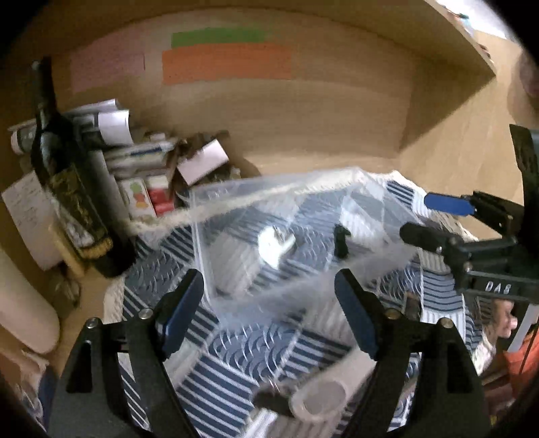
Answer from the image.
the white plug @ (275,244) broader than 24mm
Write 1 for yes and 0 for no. 1
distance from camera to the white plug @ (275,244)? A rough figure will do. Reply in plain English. I'd say 233mm.
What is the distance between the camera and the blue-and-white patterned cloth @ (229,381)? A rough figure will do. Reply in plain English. It's about 143mm away.
